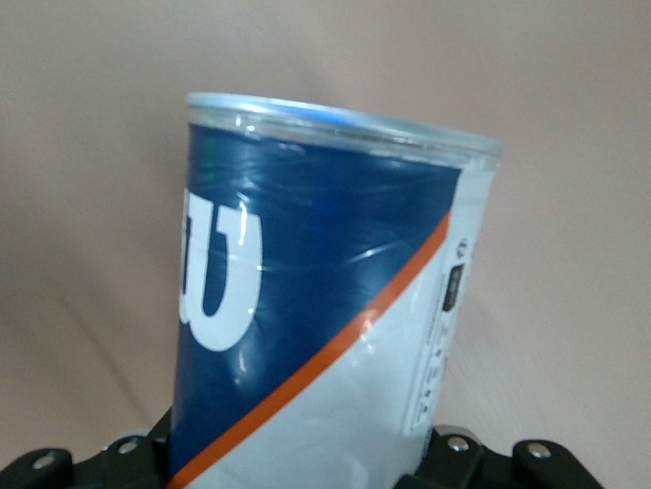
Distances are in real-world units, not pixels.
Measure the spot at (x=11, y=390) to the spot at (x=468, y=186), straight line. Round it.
about 29 centimeters
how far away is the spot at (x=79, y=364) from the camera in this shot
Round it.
about 25 centimeters
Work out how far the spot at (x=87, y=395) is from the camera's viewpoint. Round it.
about 25 centimeters
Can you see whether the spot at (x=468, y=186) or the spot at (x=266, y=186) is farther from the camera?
the spot at (x=468, y=186)
